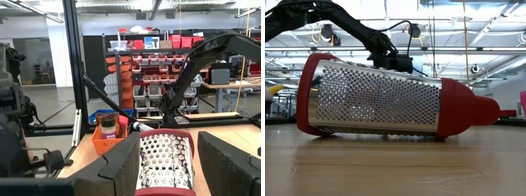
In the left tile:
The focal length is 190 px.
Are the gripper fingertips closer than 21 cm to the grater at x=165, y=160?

No.

